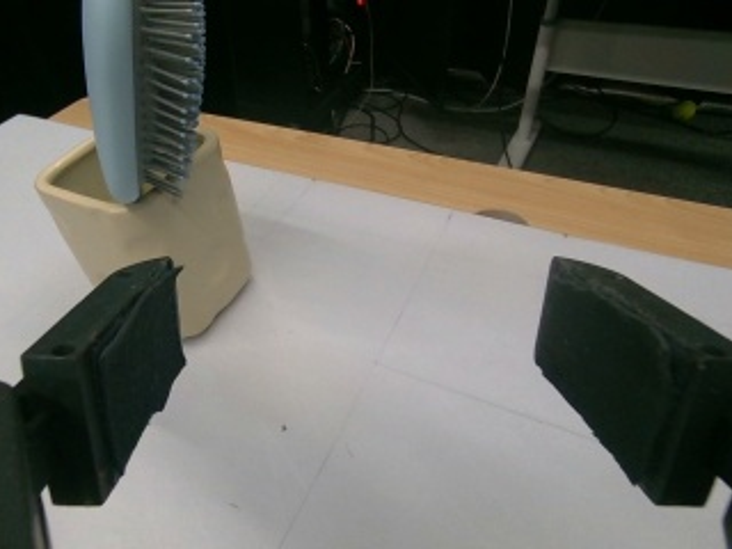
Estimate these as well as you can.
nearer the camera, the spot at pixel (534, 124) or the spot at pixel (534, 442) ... The spot at pixel (534, 442)
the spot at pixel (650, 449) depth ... 8cm
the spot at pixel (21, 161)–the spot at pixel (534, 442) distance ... 52cm
